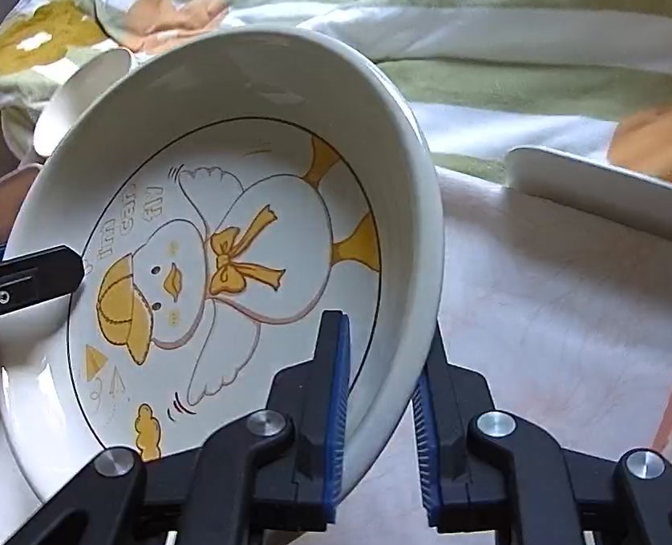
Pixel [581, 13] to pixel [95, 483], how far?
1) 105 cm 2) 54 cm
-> 2) 54 cm
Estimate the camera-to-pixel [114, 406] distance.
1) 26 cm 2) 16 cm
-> 2) 16 cm
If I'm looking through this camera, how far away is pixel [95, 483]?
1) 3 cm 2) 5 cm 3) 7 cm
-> 3) 7 cm
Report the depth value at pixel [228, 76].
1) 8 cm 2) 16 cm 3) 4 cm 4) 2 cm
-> 2) 16 cm
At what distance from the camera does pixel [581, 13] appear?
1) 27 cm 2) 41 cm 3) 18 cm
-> 2) 41 cm
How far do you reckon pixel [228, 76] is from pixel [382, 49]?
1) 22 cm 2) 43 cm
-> 2) 43 cm
